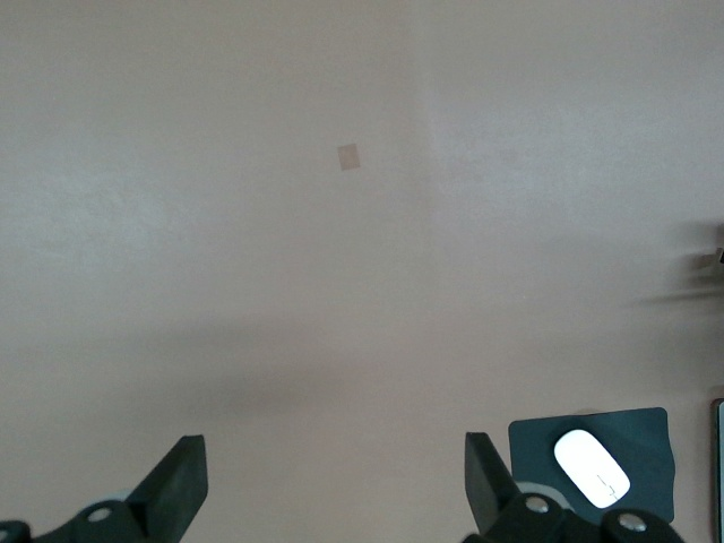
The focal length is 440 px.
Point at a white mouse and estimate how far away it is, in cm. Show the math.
Location: (592, 470)
Edge pixels: (563, 435), (618, 499)
Apparent size = sqrt((618 - 563)^2 + (499 - 435)^2) = 84 px
Actual size: about 11.1 cm
Depth = focal length * actual size / apparent size = 440 * 11.1 / 84 = 58.1 cm
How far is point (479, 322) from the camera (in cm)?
55.4
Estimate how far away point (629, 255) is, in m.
0.543
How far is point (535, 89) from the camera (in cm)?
52.6
